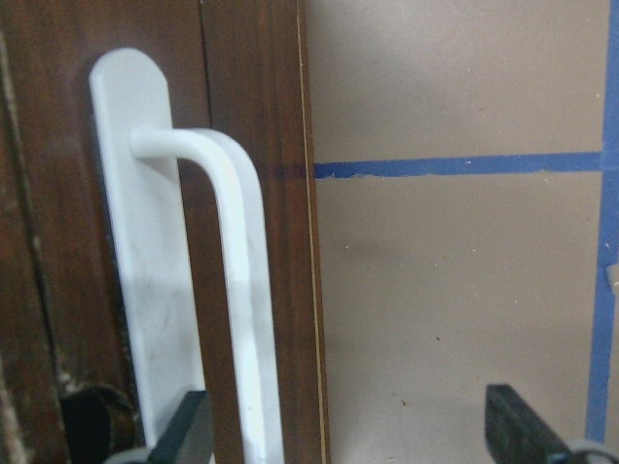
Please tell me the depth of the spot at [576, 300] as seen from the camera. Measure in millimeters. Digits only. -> 245
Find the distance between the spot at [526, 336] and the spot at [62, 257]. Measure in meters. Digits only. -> 0.243
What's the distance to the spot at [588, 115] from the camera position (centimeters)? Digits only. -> 22.5
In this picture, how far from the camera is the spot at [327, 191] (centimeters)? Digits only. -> 28.0
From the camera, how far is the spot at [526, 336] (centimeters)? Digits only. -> 25.8
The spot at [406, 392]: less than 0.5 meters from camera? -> yes
